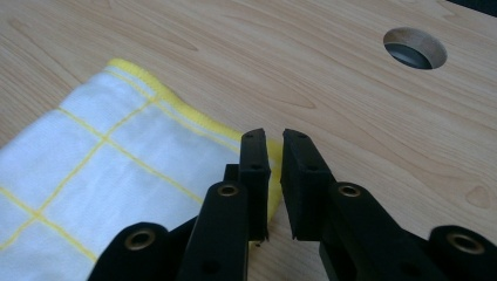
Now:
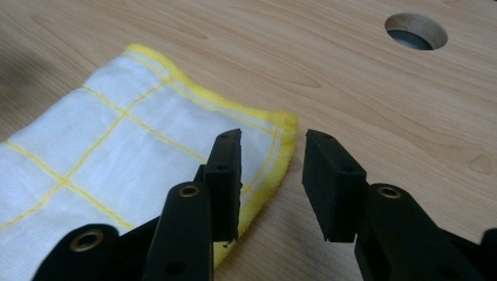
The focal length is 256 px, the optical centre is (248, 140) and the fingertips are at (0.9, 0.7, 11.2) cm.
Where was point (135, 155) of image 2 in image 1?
[115, 186]
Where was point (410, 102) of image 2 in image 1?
[408, 127]
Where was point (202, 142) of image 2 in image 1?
[188, 172]
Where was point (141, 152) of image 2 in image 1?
[121, 183]
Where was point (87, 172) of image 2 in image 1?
[62, 205]
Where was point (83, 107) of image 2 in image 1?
[59, 132]
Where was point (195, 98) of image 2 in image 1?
[182, 120]
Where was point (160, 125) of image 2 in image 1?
[143, 153]
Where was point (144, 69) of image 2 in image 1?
[127, 88]
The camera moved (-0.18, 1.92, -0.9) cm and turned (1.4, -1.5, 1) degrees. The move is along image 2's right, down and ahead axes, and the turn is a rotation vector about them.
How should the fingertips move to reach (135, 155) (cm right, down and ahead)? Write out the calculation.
Same point in image 1: (115, 186)
Lens distortion: small
Corrected for the turn = (115, 186) rotated by (-1.4, 1.5, -1) degrees = (124, 194)
Disparity in y = 194 - 155 = 39 px
Pixels from centre = 194 - 140 = 54 px
Depth = (focal length · move down - pixels from centre · move ahead) / disparity = (256 · 1.92 - 54 · (-0.9)) / 39 = (491.52 - (-48.6)) / 39 = 540.12 / 39 = 13.8 cm
Right of the camera = (x - centre x) · depth / focal length = (135 - 248) · 13.8 / 256 = -6.1 cm
Down from the camera = (y - centre y) · depth / focal length = (155 - 140) · 13.8 / 256 = 0.8 cm
Offset = (right, down, depth) - fingertips = (-6.1, 0.8, 13.8) - (0.9, 0.7, 11.2) = (-7.0, 0.1, 2.6) cm
Would the fingertips close on that exact spot? no
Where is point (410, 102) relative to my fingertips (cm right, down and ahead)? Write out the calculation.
Same point in image 1: (408, 127)
Lens distortion: small
Corrected for the turn = (408, 127) rotated by (-1.4, 1.5, -1) degrees = (417, 130)
Disparity in y = 130 - 102 = 28 px
Pixels from centre = 130 - 140 = -10 px
Depth = (focal length · move down - pixels from centre · move ahead) / disparity = (256 · 1.92 - (-10) · (-0.9)) / 28 = (491.52 - 9) / 28 = 482.52 / 28 = 17.2 cm
Right of the camera ≈ 11.1 cm
Down from the camera ≈ -2.6 cm
Offset = (right, down, depth) - fingertips = (11.1, -2.6, 17.2) - (0.9, 0.7, 11.2) = (10.2, -3.3, 6.0) cm
Would the fingertips close on that exact spot? no
